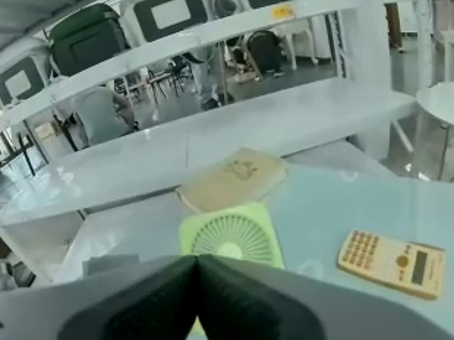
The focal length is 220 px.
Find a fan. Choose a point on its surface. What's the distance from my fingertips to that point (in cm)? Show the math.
Where the fingertips would meet: pixel (183, 248), depth ≈ 10.7 cm
Fan: pixel (233, 235), depth ≈ 29.0 cm
Forward = object depth - fingertip depth = 29.0 - 10.7 = 18.3 cm
Right of the fingertips ≈ 5.7 cm
Down from the fingertips ≈ 7.2 cm
Total distance = sqrt(forward^2 + right^2 + down^2) = sqrt(18.3^2 + 5.7^2 + 7.2^2) = 20.5 cm
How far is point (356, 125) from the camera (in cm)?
67.8
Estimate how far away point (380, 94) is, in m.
0.80
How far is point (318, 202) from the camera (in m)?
0.39
